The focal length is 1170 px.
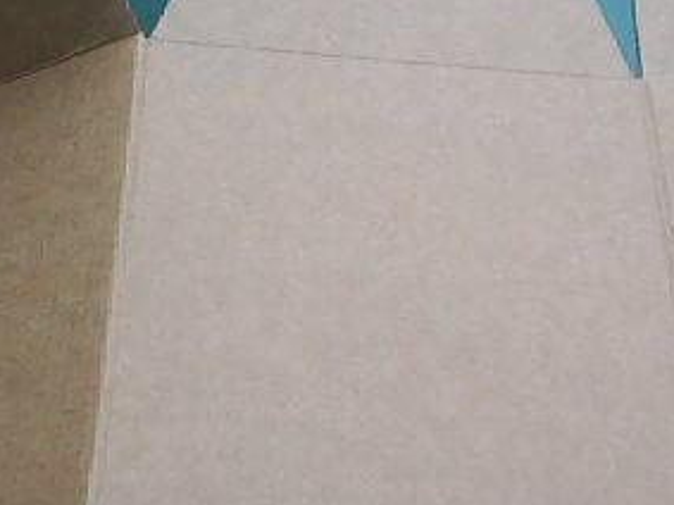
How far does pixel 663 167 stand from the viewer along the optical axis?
1.360ft

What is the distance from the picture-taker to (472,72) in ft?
1.454

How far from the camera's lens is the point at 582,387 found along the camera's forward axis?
36.2 centimetres

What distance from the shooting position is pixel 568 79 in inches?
17.31

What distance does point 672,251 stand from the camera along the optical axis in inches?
15.48

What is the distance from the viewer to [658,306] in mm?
380

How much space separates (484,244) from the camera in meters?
0.395
